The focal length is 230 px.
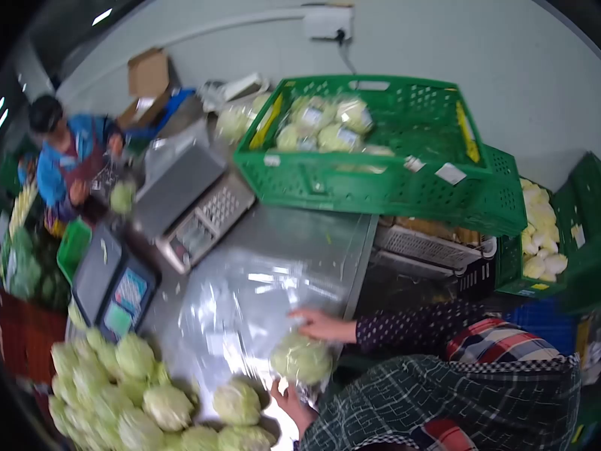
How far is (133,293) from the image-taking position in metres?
0.573

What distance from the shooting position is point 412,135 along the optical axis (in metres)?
0.724

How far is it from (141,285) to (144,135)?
3.075 ft

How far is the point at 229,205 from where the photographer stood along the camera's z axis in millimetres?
681

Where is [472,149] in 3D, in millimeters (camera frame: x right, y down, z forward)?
(426, -190, 434)

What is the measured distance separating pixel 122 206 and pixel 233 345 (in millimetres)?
693

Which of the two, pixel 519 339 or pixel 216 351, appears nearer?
pixel 519 339

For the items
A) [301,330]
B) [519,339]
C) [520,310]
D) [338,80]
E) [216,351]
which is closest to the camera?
[519,339]

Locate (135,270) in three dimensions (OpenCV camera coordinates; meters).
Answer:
(-0.537, 0.147, 0.597)

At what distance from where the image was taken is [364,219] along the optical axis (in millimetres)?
656

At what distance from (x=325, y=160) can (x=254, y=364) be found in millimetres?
530

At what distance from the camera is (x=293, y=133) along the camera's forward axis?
0.676 m

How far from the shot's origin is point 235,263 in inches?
25.30

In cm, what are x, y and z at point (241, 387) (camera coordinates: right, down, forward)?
(-14.3, 37.1, 42.3)

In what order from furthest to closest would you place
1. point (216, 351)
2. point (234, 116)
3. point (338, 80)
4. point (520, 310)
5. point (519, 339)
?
1. point (520, 310)
2. point (234, 116)
3. point (338, 80)
4. point (216, 351)
5. point (519, 339)

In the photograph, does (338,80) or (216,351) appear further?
(338,80)

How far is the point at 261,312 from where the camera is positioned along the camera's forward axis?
561mm

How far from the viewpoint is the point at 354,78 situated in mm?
625

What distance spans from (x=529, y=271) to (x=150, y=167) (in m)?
1.789

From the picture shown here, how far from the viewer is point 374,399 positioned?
20.2 cm

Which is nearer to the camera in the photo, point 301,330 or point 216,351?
point 301,330

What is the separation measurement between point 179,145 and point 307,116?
2.061ft

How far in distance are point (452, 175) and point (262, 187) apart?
0.492m
